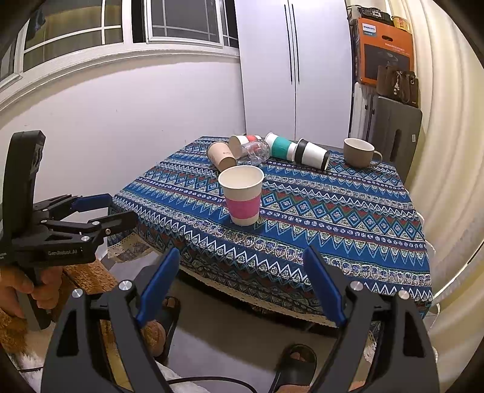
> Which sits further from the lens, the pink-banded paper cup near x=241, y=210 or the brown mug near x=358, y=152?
brown mug
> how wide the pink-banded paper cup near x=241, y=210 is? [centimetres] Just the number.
6.0
